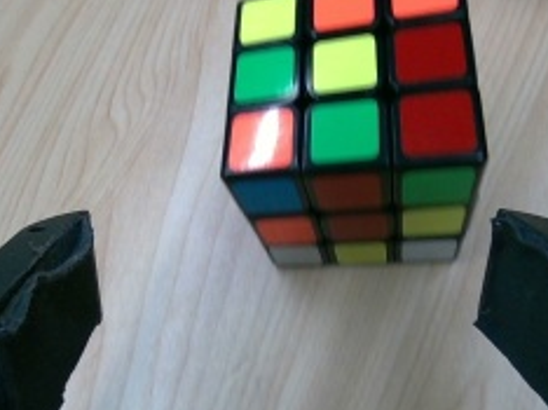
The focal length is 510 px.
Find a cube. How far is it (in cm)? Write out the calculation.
Location: (352, 162)
Edge pixels: (228, 123), (481, 115)
Size in the image = sqrt((481 - 228)**2 + (123 - 115)**2) = 253 px
Real size ~ 5.5 cm
Depth = focal length * real size / size in the image = 510 * 5.5 / 253 = 11.1 cm
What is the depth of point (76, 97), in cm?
21.8
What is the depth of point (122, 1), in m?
0.235
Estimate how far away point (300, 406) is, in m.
0.146
